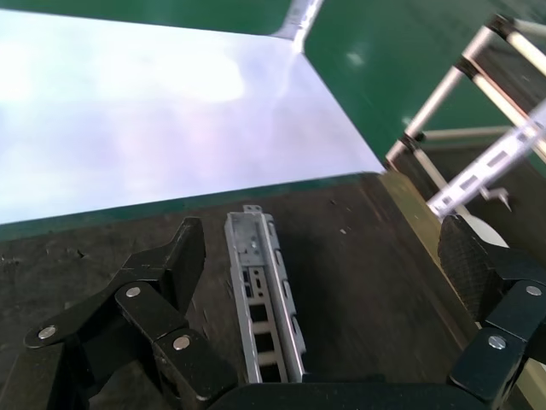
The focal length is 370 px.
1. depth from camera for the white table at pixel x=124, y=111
451 mm.
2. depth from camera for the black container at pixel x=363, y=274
313 mm.
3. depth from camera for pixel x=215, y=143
494 mm.
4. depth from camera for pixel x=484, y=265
117 mm.
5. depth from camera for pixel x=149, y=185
414 mm.
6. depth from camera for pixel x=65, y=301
227 mm.
